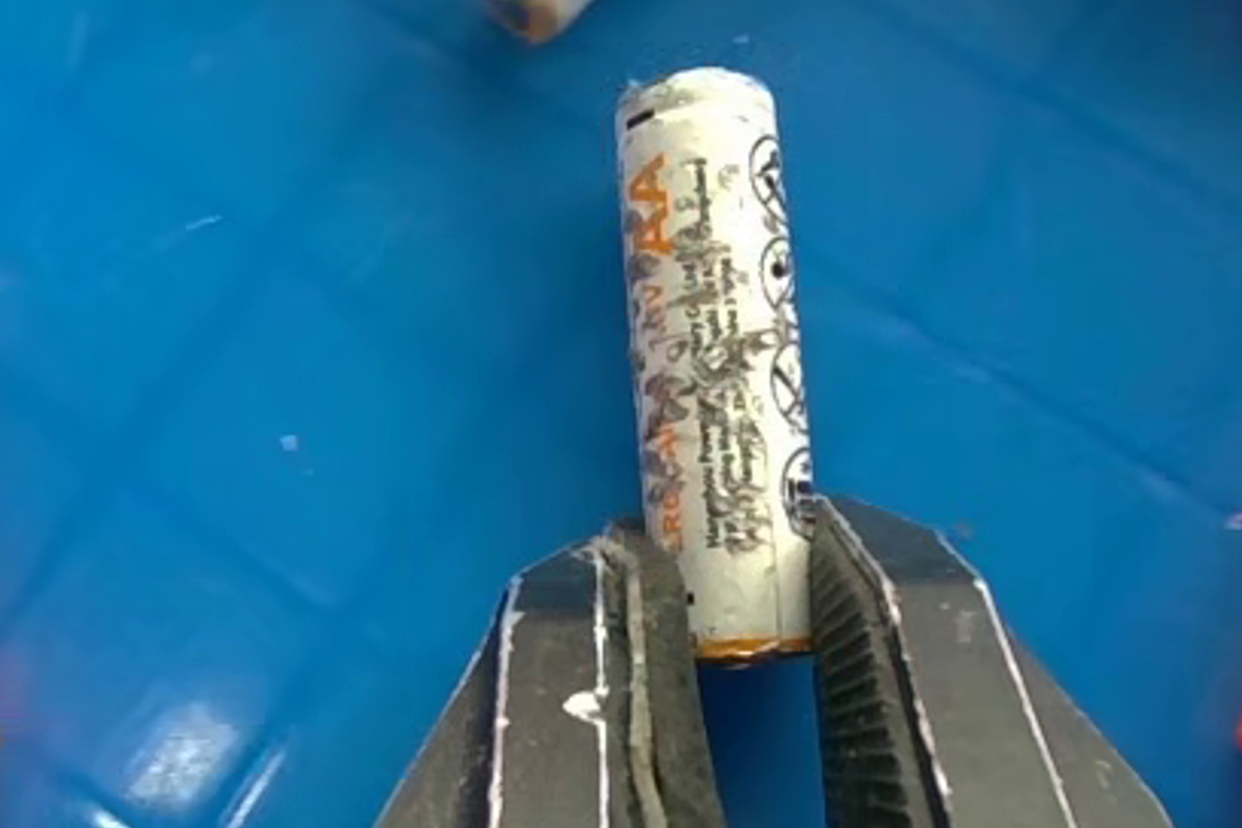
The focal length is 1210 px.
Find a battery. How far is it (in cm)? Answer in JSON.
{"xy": [713, 375], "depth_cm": 9.8}
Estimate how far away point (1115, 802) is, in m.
0.064
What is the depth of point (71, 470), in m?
0.112
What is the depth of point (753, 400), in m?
0.097
